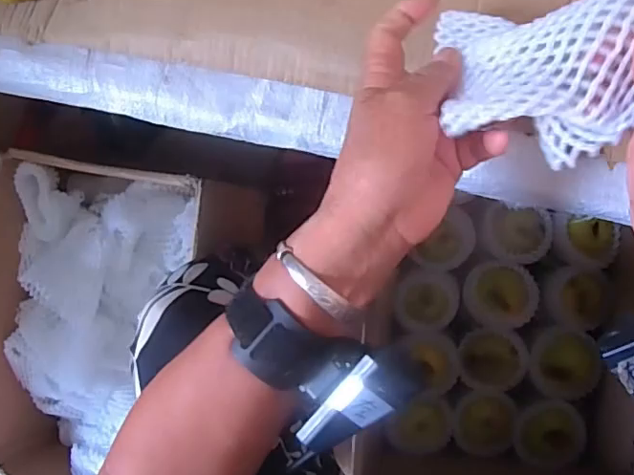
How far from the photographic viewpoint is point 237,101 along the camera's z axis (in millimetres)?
381

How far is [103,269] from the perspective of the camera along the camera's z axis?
61.3 centimetres

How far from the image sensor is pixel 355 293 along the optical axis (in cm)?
27.7

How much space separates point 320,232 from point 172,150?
1.875 feet

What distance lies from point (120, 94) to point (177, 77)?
0.048 m

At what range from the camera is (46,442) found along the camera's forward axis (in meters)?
0.751

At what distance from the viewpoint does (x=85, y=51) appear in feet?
1.323

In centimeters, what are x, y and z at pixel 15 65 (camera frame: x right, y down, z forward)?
(-25.5, -12.7, 42.2)

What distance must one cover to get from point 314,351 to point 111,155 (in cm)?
64.0

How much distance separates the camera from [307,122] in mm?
370

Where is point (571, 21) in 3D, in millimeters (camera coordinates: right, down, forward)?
(114, -99, 236)

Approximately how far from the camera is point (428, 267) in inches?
25.85

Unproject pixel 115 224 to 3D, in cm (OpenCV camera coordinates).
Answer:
(-21.6, -0.8, 60.0)

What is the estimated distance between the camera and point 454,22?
11.59 inches

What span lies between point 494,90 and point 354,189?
76 mm

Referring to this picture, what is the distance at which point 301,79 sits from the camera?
366 mm
